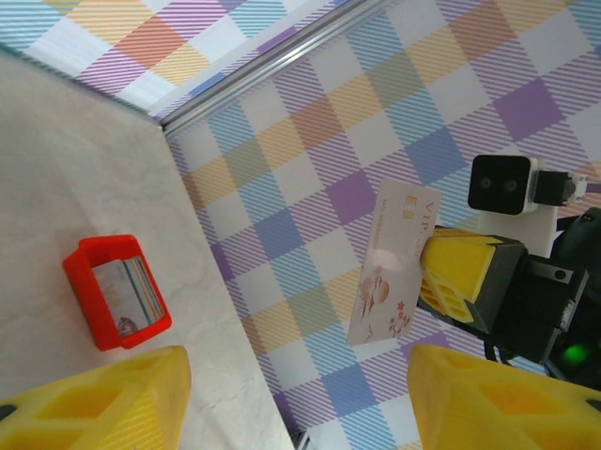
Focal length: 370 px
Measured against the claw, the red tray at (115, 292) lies left.
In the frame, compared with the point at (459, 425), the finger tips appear higher.
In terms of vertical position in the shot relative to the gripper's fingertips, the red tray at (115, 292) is further up.
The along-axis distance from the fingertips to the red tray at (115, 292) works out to 28.3 centimeters.
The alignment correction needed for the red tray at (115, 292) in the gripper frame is 21.0 centimeters to the left and 18.4 centimeters down.
